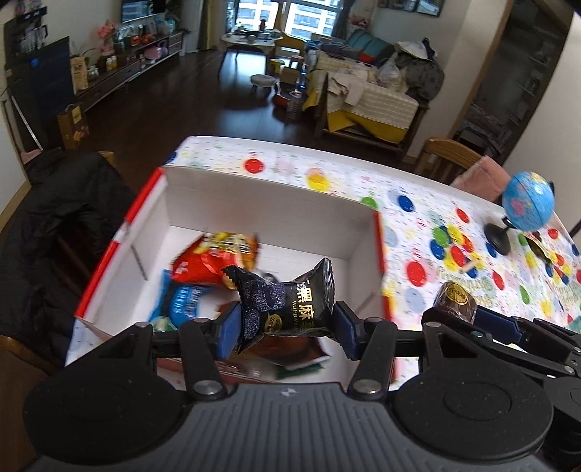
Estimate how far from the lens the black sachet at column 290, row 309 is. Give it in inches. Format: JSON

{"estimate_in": 5.6}

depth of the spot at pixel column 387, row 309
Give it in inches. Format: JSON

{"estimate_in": 9.6}

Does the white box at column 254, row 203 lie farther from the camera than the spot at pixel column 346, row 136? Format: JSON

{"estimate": false}

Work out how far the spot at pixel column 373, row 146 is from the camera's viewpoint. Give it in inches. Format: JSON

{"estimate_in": 83.7}

